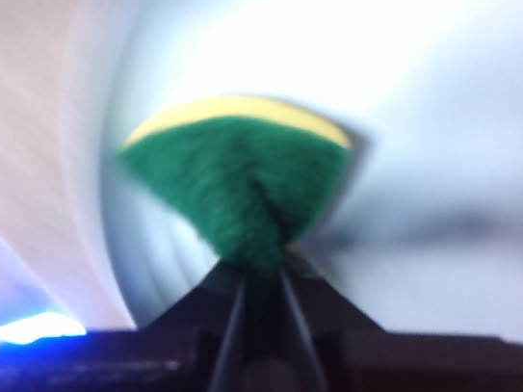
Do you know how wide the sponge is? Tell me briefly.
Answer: About 0.065 m.
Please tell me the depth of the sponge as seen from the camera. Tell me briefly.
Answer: Its depth is about 0.147 m.
